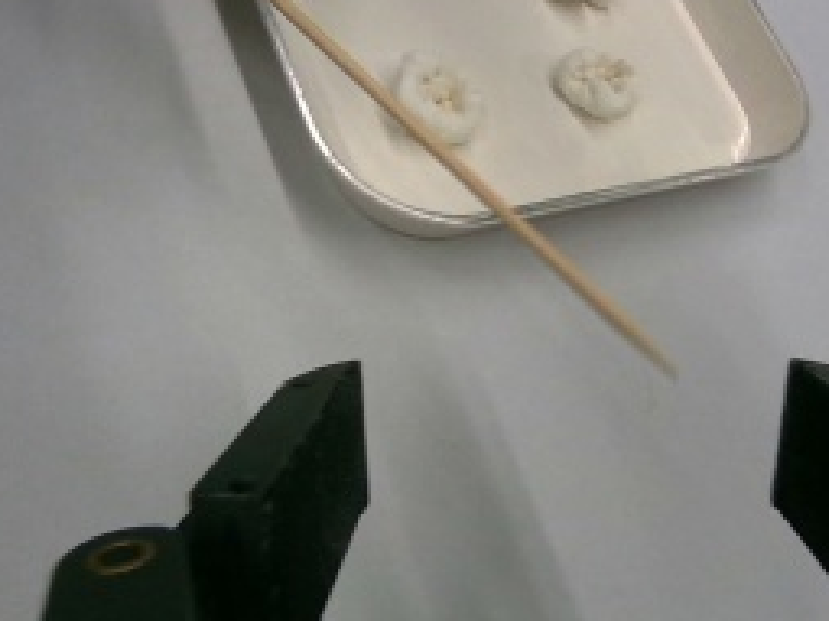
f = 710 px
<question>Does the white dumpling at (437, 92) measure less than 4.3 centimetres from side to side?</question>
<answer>yep</answer>
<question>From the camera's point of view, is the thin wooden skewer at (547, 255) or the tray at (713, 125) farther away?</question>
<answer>the tray</answer>
